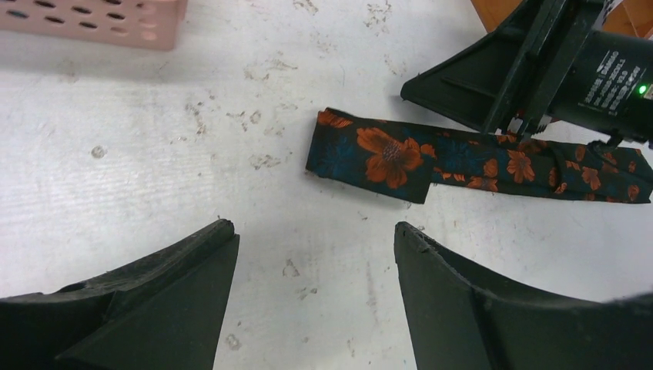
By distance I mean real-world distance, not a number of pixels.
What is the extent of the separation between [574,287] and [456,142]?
24.2 centimetres

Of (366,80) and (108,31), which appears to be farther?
(366,80)

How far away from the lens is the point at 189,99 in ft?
0.725

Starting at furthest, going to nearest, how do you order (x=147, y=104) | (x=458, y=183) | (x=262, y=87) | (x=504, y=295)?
(x=458, y=183) → (x=262, y=87) → (x=147, y=104) → (x=504, y=295)

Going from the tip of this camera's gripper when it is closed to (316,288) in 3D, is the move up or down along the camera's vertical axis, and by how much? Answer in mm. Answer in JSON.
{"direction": "down", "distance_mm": 57}

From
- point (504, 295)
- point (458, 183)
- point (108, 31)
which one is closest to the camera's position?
point (504, 295)

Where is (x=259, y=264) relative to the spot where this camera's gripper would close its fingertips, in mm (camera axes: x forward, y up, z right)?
(81, -35, -40)

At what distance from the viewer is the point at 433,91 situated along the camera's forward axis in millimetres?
249

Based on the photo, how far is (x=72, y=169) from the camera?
0.625 feet

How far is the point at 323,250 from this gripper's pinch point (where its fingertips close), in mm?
106

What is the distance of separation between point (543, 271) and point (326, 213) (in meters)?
0.266

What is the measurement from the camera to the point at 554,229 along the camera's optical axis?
0.372 meters

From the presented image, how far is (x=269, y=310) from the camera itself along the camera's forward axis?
0.231 metres

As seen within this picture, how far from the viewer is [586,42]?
19.3 cm

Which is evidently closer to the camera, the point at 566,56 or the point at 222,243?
the point at 222,243

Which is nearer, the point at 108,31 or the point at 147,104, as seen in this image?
the point at 108,31

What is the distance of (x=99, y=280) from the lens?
8.1 centimetres

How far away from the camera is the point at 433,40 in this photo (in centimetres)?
32.0

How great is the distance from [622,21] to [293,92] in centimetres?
42.7

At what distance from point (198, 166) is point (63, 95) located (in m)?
0.084

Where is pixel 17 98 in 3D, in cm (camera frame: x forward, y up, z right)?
(18.3, 5.0, -17.0)

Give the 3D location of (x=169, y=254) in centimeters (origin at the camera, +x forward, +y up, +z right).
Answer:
(10.0, -2.0, -4.7)

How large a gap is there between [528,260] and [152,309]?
1.233 ft

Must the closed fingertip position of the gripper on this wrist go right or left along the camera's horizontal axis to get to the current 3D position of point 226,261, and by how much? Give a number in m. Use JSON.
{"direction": "left", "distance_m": 0.034}

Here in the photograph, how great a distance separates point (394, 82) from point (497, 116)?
0.352 ft

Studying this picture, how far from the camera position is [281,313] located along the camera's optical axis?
234 mm

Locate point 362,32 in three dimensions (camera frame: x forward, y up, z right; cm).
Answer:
(28.5, 13.4, 3.2)
